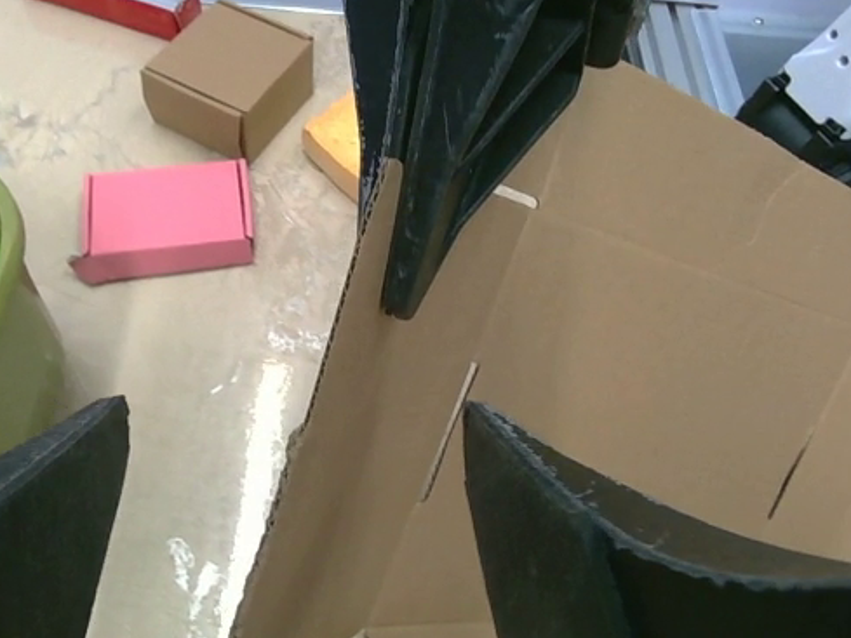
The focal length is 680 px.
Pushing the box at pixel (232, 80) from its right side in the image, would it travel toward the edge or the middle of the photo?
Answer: the edge
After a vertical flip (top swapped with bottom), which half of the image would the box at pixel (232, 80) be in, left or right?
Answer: left
